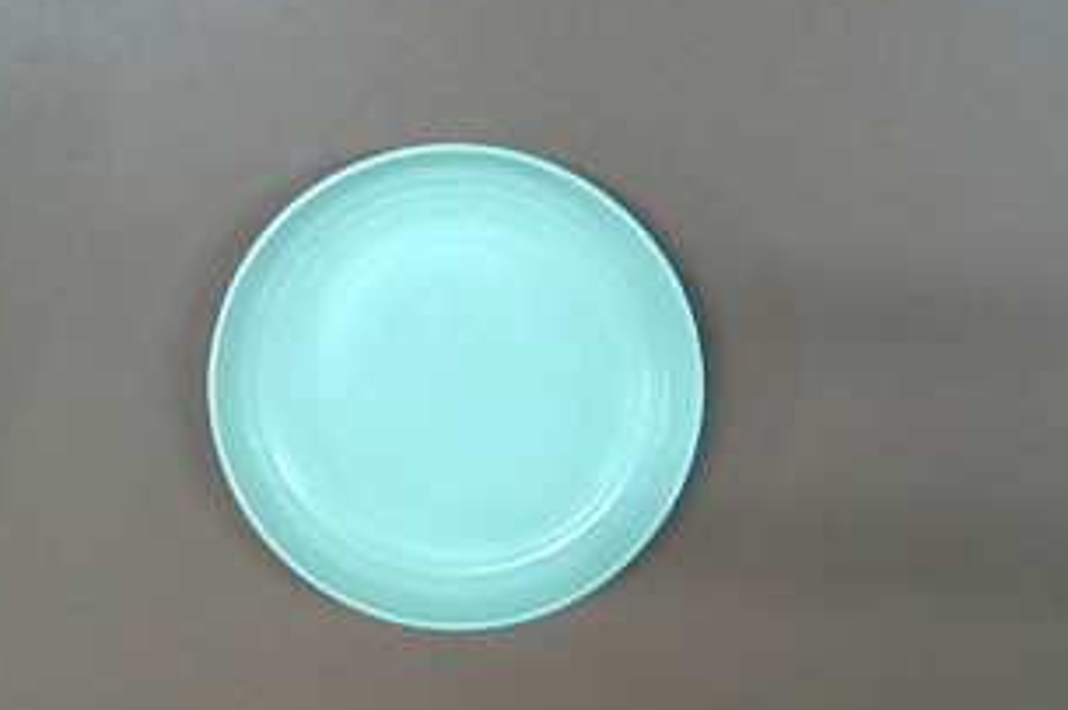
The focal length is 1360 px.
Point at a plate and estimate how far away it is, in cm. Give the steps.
Pixel: (453, 389)
Edge pixels: (204, 388), (705, 388)
Size in pixels = 705 − 204 = 501 px
Actual size ≈ 20.1 cm
Distance from the camera = focal length × actual size / size in pixels = 1360 × 20.1 / 501 = 54.6 cm
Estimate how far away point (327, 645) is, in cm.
59.9
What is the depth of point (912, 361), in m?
0.562
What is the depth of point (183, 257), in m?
0.558
